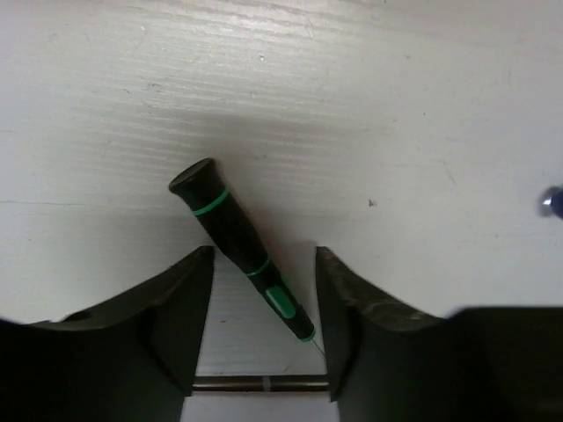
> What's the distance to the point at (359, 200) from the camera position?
around 14.9cm
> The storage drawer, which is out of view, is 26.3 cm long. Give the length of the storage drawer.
The storage drawer is 26.3 cm long.
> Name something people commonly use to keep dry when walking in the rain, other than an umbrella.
A raincoat
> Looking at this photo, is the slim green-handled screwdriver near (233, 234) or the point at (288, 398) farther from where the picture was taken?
the point at (288, 398)
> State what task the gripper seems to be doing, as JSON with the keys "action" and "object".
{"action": "reaching to pick up", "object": "small screwdriver"}
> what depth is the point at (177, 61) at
around 12.0cm
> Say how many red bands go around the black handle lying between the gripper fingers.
The bands around the black handle are green, not red.
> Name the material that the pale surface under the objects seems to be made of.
Wood, painted or whitewashed
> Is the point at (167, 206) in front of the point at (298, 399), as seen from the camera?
yep
